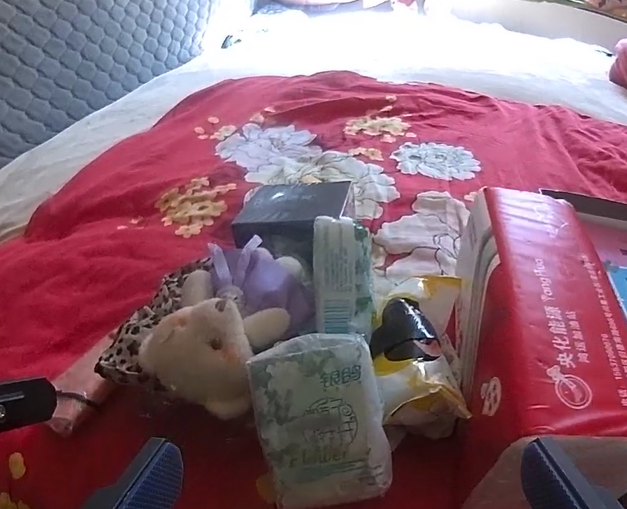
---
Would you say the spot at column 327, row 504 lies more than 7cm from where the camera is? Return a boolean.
true
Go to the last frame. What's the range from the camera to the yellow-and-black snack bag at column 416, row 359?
20.1cm
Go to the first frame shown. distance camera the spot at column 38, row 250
37.9cm
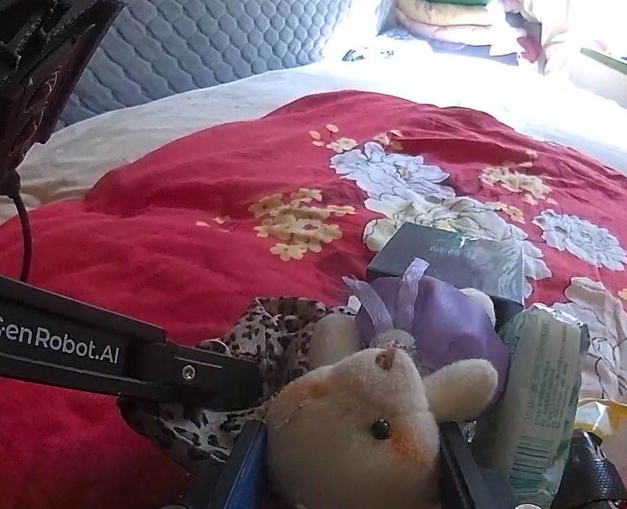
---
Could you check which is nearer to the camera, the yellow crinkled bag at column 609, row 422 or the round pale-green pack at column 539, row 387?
the round pale-green pack
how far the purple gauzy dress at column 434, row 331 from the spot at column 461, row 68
140.6cm
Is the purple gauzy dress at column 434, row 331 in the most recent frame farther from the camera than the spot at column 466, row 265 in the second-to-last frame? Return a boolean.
false
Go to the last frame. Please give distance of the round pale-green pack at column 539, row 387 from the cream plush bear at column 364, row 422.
6.5cm
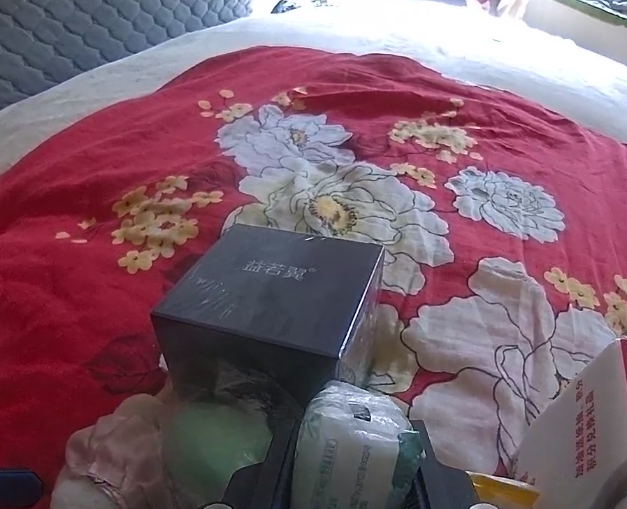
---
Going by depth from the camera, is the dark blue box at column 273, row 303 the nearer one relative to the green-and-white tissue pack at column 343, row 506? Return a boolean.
false
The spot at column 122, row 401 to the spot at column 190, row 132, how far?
29.9cm
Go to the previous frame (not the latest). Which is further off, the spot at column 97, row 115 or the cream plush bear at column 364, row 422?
the spot at column 97, row 115
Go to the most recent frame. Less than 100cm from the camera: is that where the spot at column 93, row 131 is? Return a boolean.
true
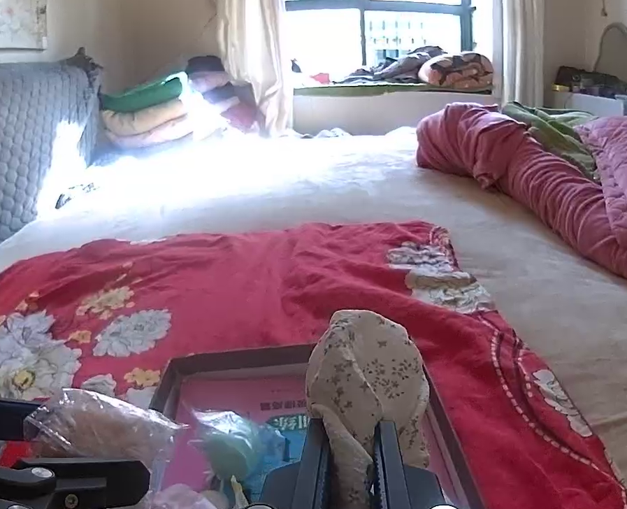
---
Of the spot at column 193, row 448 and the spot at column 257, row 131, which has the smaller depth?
the spot at column 193, row 448
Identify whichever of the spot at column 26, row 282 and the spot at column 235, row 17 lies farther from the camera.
the spot at column 235, row 17
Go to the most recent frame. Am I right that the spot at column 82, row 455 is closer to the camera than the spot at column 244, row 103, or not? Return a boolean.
true
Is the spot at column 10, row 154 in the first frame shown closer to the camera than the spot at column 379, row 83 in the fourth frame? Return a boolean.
true
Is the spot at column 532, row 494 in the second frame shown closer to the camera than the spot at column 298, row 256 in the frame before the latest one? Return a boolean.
true
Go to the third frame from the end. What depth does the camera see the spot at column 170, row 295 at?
26.9cm
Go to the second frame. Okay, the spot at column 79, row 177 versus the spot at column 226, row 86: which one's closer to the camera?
the spot at column 79, row 177
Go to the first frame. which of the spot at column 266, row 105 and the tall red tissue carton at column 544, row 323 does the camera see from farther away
the spot at column 266, row 105
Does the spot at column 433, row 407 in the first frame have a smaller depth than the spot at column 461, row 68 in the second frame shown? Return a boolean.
true
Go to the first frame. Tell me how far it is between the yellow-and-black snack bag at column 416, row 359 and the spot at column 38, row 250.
38.1cm
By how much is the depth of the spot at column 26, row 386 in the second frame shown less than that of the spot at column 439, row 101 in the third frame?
27.1cm
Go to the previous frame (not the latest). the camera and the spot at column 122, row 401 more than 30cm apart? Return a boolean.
false
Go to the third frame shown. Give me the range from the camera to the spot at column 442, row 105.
46.7cm
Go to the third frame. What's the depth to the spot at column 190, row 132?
41.4cm
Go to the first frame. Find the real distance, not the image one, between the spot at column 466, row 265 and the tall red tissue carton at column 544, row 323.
8.6cm
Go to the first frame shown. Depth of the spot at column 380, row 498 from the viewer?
18.7cm
